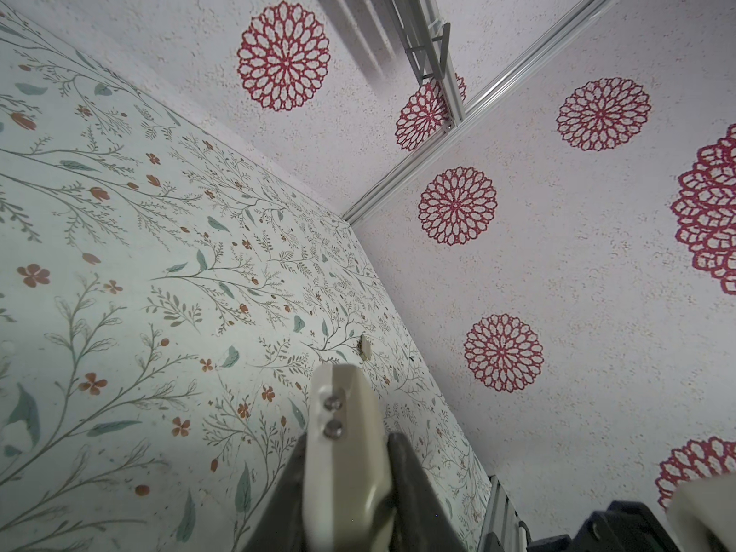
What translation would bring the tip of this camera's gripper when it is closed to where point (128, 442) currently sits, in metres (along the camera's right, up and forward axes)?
(-0.145, -0.048, 0.093)

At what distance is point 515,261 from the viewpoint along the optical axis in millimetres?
781

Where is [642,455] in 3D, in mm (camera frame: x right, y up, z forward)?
(529, -324, 630)

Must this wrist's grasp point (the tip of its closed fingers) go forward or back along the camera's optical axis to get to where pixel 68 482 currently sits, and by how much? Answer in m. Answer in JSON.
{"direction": "forward", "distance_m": 0.062}

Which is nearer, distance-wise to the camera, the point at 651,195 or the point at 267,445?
the point at 267,445

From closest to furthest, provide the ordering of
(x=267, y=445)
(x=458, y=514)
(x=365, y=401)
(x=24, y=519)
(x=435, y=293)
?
(x=365, y=401)
(x=24, y=519)
(x=267, y=445)
(x=458, y=514)
(x=435, y=293)

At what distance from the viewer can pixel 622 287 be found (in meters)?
0.681

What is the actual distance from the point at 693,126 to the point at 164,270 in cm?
98.0

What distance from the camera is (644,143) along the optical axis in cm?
69.9

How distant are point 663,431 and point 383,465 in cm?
81.7

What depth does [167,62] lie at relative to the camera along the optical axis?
45.2 centimetres

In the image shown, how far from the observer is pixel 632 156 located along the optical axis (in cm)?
70.5

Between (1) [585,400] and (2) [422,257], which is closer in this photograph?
(1) [585,400]

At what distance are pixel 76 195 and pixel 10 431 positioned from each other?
184 mm

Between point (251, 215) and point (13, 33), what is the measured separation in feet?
0.952

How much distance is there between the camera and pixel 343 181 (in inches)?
33.78

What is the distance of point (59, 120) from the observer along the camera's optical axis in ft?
0.906

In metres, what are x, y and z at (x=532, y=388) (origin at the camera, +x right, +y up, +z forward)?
(0.370, -0.239, 0.724)

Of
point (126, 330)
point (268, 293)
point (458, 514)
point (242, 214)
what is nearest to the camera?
point (126, 330)

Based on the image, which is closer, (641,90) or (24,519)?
(24,519)

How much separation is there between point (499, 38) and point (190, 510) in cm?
93.8

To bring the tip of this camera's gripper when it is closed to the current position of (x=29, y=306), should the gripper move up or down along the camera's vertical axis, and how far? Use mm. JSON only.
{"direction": "up", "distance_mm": 32}

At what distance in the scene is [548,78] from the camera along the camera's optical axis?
0.801 metres

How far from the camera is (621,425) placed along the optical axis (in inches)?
25.59

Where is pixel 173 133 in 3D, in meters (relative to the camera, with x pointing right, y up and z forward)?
(-0.278, 0.190, 0.424)

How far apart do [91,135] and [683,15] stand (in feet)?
3.635

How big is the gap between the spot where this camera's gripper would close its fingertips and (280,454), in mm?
222
